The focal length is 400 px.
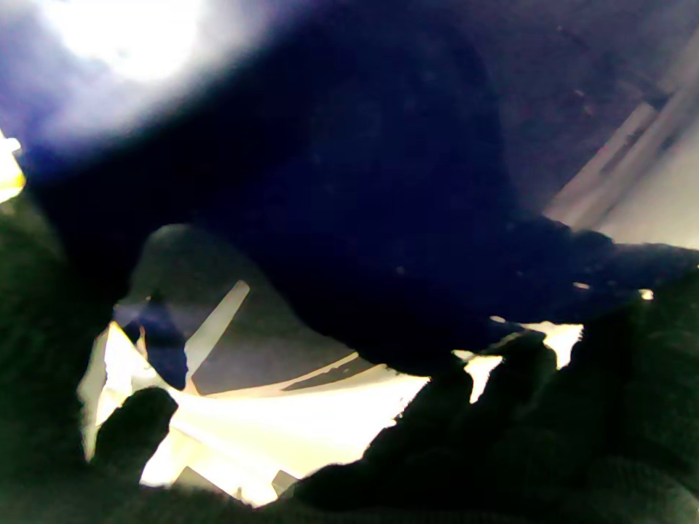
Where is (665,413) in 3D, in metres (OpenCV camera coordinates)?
(0.052, 0.025, 0.061)

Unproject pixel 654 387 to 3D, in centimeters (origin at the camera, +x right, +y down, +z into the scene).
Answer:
(5.2, 2.2, 6.4)

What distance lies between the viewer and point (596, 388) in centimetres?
6.9

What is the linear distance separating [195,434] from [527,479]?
71.1 cm

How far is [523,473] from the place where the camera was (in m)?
0.059

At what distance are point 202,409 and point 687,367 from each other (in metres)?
0.545

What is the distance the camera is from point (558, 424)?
6.5 centimetres

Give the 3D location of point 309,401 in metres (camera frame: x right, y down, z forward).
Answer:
(-0.032, 0.114, 0.329)

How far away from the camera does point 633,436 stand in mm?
60

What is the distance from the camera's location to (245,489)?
61.5 cm

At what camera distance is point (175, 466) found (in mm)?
673

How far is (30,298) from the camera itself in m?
0.060

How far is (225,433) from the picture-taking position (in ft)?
1.817

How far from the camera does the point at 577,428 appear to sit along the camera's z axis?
64 mm

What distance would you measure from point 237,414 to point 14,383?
441 millimetres
